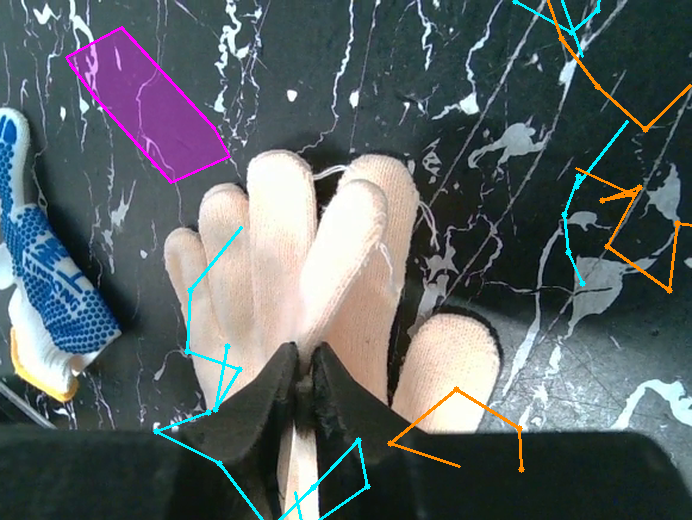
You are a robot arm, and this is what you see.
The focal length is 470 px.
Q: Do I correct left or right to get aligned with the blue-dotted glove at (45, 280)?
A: left
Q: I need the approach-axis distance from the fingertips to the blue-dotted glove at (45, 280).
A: about 10.5 centimeters
